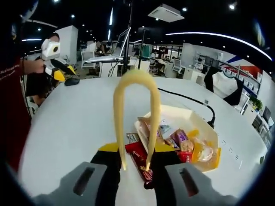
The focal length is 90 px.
(1) Estimate the distance that separates the red wrapped snack at 139,159 and the cream tray at 185,118.
A) 7.4 inches
B) 11.4 inches
Solution: A) 7.4 inches
(2) Please report how much more distance separates the camera from the cream tray at 185,118 than from the red wrapped snack at 139,159.
A) 2.6 inches
B) 4.5 inches
Solution: B) 4.5 inches
(3) I'd like the distance from the camera to the black mouse at 70,81.
A) 15.9 inches
B) 8.9 inches
Solution: A) 15.9 inches
(4) What's the distance from my viewpoint to the surface at 67,98?
A) 51.8 inches
B) 24.3 inches
C) 11.4 inches
Solution: C) 11.4 inches
